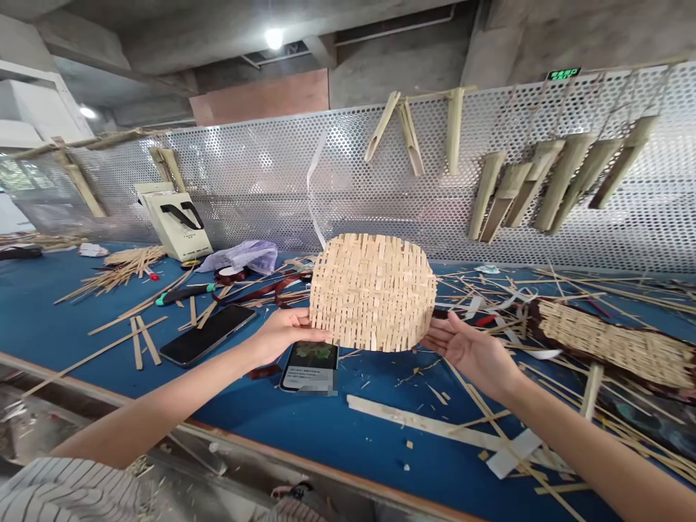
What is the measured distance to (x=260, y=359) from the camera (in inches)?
10.76

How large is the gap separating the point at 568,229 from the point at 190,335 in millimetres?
891

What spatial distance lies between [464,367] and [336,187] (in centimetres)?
58.1

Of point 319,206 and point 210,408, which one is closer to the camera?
point 210,408

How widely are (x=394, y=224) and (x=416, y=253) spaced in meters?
0.34

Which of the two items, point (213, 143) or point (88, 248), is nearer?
point (213, 143)

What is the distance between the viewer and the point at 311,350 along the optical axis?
35.6 centimetres

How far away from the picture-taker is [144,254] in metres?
0.74

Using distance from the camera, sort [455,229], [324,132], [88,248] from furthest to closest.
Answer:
[88,248], [455,229], [324,132]

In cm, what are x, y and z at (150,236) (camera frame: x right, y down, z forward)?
(-99.2, -16.6, 101.4)

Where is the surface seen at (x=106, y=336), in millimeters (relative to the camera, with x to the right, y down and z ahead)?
(-469, 196, 380)

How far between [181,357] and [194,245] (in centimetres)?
54.9

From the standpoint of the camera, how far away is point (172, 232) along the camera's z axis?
64.9 centimetres

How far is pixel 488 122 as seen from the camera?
51.8cm

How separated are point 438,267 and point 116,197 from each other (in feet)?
4.42

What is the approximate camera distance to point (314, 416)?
26.8cm

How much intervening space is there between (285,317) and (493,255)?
63.0cm

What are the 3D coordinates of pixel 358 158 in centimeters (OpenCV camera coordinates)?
(2.5, -35.1, 59.8)

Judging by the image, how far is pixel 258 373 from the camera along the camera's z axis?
1.036 feet

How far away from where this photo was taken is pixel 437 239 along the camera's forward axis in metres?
0.69

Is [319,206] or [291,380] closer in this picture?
[291,380]

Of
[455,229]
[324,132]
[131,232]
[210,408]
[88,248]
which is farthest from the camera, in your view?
[131,232]

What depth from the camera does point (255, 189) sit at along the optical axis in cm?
68.3
